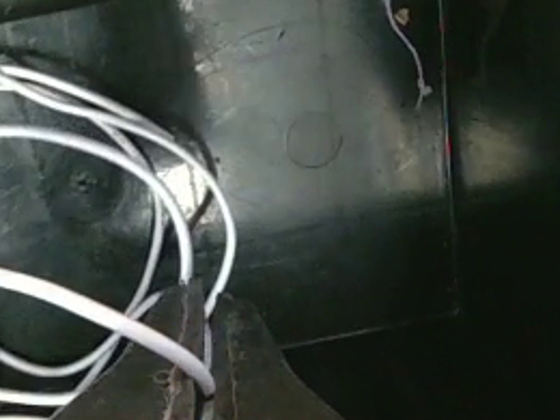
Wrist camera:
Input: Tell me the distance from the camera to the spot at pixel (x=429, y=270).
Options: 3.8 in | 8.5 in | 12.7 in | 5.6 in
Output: 8.5 in
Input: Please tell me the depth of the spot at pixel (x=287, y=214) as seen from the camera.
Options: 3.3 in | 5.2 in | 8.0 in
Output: 8.0 in
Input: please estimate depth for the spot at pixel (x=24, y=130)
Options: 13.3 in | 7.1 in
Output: 7.1 in
